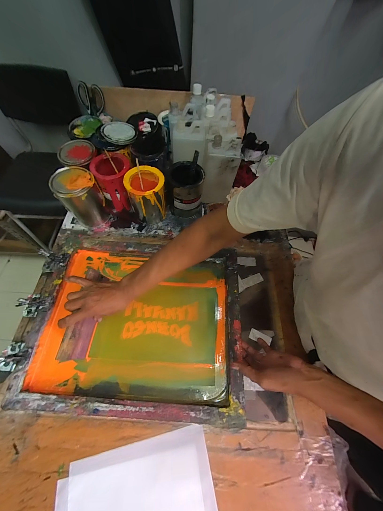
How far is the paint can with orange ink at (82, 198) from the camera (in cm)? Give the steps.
Edge pixels: (58, 169), (107, 222)
Physical size ~ 21.9 cm
Size in pixels = sqrt((107 - 58)**2 + (222 - 169)**2) = 72 px
Focal length ~ 180 px
Depth = focal length * physical size / size in pixels = 180 * 21.9 / 72 = 54.7 cm
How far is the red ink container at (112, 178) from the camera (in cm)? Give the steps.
Edge pixels: (116, 152), (116, 211)
Physical size ~ 19.0 cm
Size in pixels = 211 - 152 = 59 px
Depth = focal length * physical size / size in pixels = 180 * 19.0 / 59 = 58.0 cm
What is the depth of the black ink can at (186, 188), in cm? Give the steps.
Edge pixels: (184, 160), (189, 217)
Physical size ~ 18.5 cm
Size in pixels = sqrt((189 - 184)**2 + (217 - 160)**2) = 57 px
Depth = focal length * physical size / size in pixels = 180 * 18.5 / 57 = 58.4 cm
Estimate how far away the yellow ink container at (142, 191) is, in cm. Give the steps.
Edge pixels: (147, 165), (147, 224)
Physical size ~ 18.5 cm
Size in pixels = 224 - 165 = 59 px
Depth = focal length * physical size / size in pixels = 180 * 18.5 / 59 = 56.4 cm
